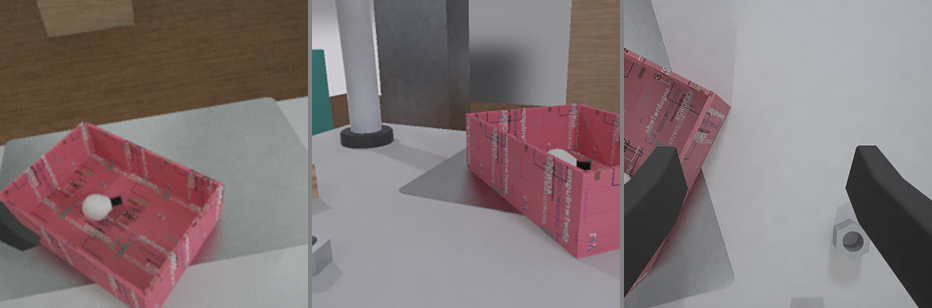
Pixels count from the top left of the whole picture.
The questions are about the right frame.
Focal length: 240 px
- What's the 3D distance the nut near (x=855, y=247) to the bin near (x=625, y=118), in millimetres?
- about 338 mm
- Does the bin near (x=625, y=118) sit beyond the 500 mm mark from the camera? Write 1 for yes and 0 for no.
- 0
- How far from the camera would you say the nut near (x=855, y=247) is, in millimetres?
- about 300 mm
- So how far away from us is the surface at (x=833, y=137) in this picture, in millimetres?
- about 310 mm
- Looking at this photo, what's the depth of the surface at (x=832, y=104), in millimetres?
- about 309 mm
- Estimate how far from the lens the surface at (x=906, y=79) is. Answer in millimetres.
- about 308 mm
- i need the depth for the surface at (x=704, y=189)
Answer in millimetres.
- about 312 mm
